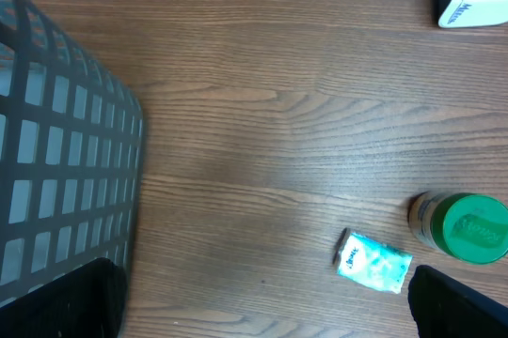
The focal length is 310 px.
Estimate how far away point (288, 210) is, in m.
0.380
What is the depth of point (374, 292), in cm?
36.9
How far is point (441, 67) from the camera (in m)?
0.370
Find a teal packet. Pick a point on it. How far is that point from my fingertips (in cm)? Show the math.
Where the fingertips would meet: at (261, 277), depth ≈ 9.5 cm
Teal packet: at (371, 262), depth ≈ 34.3 cm
Forward = object depth - fingertip depth = 34.3 - 9.5 = 24.8 cm
Right of the fingertips ≈ 12.1 cm
Down from the fingertips ≈ 7.1 cm
Total distance = √(forward² + right² + down²) = √(24.8² + 12.1² + 7.1²) = 28.5 cm
